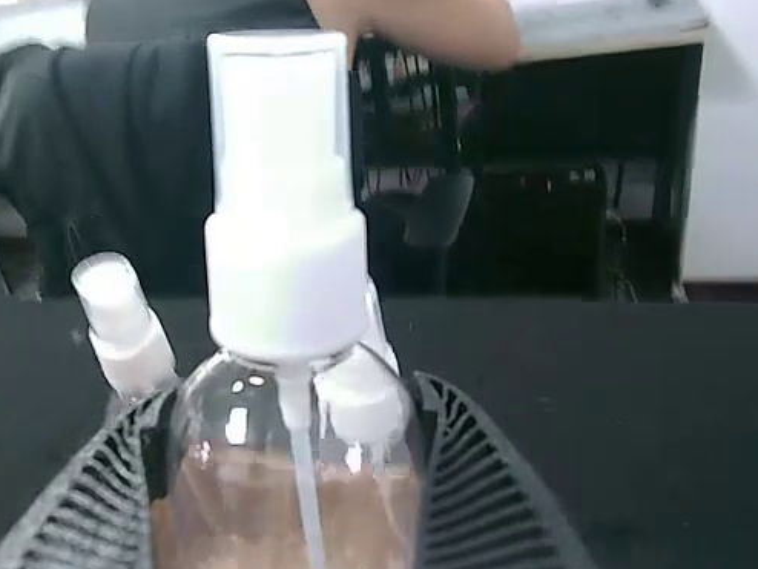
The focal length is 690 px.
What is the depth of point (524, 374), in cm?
34.6
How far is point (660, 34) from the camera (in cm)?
152.6
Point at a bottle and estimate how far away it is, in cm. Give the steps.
Location: (126, 333)
Edge pixels: (89, 338), (158, 320)
Size in pixels = √((158 − 89)² + (338 − 320)²) = 71 px
Physical size ≈ 2.1 cm
Distance from the camera = focal length × physical size / size in pixels = 690 × 2.1 / 71 = 20.4 cm
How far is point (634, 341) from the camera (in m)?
0.356
